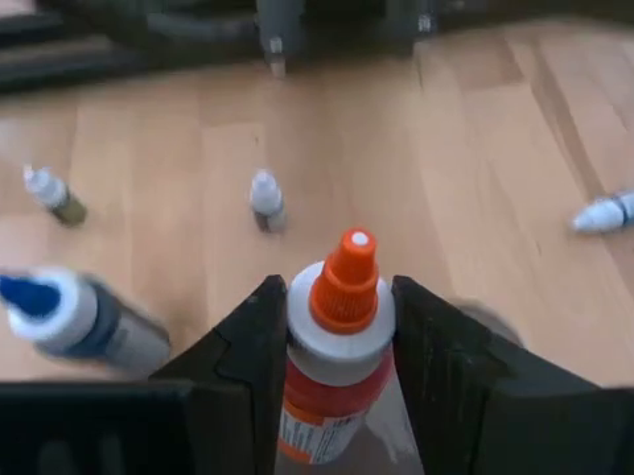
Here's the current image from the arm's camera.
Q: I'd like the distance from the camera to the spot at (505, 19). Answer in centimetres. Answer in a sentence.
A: The depth of the spot at (505, 19) is 33.7 cm.
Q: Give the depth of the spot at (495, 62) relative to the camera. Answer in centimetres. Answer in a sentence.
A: The z-distance from the camera to the spot at (495, 62) is 32.1 cm.
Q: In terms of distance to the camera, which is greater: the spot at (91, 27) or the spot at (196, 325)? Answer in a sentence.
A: Between the spot at (91, 27) and the spot at (196, 325), the more distant from the lens is the spot at (91, 27).
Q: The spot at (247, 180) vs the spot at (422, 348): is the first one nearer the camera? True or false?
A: false
